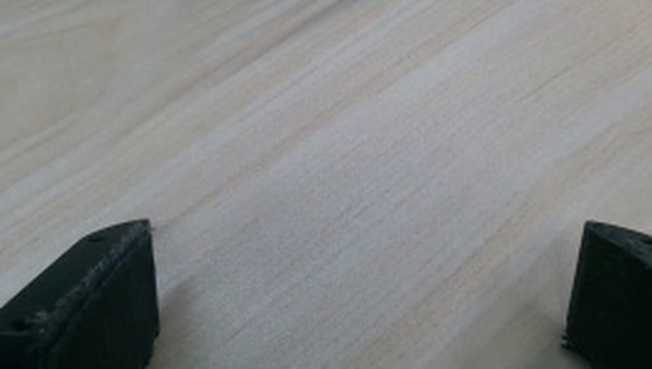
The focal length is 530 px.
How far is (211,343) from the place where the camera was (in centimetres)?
10.3

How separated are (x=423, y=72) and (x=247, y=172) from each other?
5.3 centimetres

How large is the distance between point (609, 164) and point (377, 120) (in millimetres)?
56

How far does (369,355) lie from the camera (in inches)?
4.02

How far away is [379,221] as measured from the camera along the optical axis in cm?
11.7

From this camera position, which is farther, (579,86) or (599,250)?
(579,86)

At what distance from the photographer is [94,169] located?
0.123m

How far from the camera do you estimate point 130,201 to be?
0.119m

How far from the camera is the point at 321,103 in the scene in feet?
0.440

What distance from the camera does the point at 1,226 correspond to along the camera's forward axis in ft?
0.378

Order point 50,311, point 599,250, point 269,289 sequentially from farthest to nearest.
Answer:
point 269,289 > point 599,250 > point 50,311

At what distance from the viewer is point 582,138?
0.426 ft

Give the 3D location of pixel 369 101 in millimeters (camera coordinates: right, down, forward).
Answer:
(11, -21, 135)

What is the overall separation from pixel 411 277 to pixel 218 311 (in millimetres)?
40

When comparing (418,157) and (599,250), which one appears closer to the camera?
(599,250)

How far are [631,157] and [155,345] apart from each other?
116 mm

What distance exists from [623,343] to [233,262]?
0.073m

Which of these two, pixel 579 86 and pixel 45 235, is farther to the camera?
pixel 579 86

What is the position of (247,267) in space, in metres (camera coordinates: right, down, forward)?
(-0.017, 0.018, 0.111)

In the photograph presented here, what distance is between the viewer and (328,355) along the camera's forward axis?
102 millimetres

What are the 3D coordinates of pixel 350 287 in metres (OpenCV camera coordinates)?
(0.005, 0.021, 0.109)

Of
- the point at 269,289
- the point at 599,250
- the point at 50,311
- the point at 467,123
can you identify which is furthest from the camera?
the point at 467,123

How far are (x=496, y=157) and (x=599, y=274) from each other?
48 millimetres
